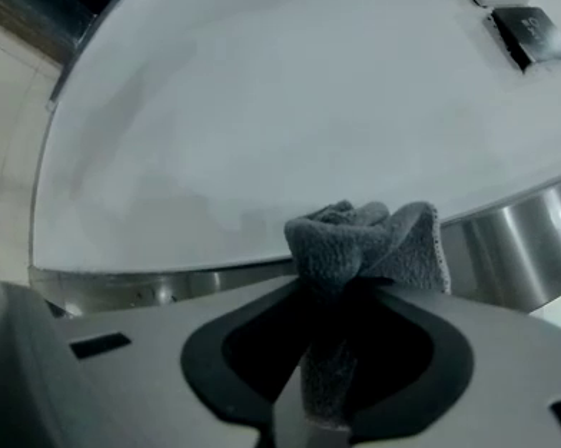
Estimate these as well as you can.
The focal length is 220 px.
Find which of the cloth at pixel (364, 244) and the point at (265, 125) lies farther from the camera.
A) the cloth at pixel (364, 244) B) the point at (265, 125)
B)
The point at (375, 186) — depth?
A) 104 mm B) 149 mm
B)
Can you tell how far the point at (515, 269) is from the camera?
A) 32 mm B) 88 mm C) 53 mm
B)
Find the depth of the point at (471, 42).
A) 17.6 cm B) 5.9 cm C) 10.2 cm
C)
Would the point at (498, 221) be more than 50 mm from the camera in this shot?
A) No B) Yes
B)
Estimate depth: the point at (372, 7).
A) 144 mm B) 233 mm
A)
